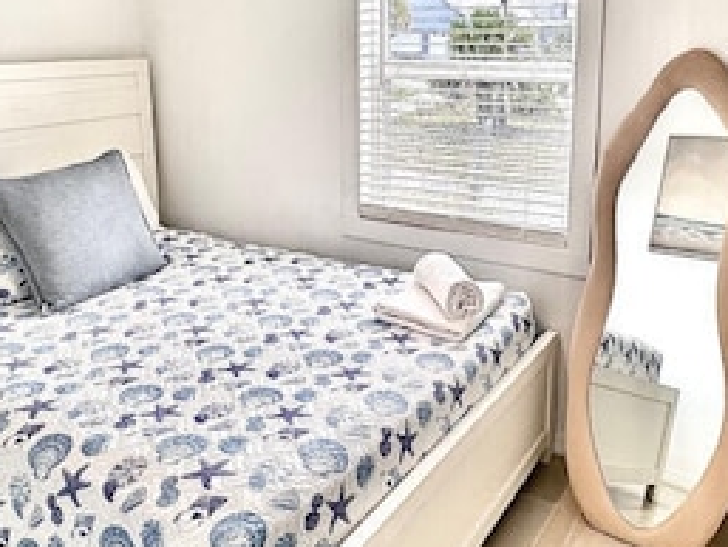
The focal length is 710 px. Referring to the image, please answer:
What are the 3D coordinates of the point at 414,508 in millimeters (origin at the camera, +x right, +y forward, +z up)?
(137, 1796, -544)

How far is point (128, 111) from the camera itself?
11.2ft

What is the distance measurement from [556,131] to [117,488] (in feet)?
5.73

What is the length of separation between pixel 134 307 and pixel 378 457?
3.88ft

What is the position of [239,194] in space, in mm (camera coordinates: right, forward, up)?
(-563, 3391, 400)

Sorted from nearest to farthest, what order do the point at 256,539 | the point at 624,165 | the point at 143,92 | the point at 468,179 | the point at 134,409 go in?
the point at 256,539
the point at 134,409
the point at 624,165
the point at 468,179
the point at 143,92

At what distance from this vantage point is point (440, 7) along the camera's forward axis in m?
2.57

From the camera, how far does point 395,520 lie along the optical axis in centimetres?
171

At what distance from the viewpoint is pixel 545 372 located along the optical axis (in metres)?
2.55

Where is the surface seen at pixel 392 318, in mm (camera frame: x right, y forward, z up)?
(108, 2340, -127)

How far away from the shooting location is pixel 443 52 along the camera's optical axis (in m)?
2.62

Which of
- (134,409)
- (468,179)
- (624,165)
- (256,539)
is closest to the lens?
(256,539)

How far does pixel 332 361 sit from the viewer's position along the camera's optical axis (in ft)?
6.89

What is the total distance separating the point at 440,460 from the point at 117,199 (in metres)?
1.67

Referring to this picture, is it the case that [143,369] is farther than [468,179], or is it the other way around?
[468,179]

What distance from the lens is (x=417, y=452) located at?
188cm

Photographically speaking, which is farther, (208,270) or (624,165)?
(208,270)

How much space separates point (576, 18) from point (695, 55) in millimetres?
426

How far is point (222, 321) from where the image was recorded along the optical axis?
7.86 feet

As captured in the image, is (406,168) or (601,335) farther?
(406,168)

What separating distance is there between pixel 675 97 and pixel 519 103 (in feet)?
1.83

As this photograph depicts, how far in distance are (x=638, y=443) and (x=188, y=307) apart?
5.13ft

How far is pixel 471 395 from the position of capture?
2.11 m
